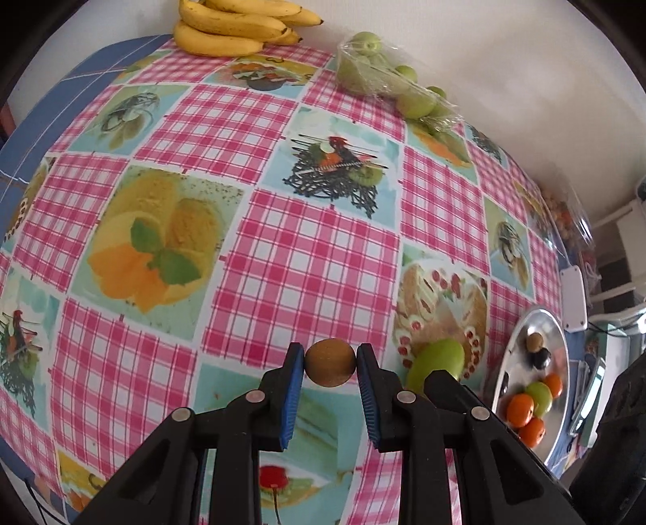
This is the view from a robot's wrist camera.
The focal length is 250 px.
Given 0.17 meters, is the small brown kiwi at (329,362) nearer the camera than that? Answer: Yep.
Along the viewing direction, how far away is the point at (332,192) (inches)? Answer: 7.6 inches.
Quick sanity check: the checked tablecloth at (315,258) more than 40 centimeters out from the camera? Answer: Nope.
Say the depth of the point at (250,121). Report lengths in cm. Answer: 18.7 centimeters.
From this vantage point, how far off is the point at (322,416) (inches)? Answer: 5.8 inches.
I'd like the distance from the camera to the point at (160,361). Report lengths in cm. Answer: 12.5 centimeters.
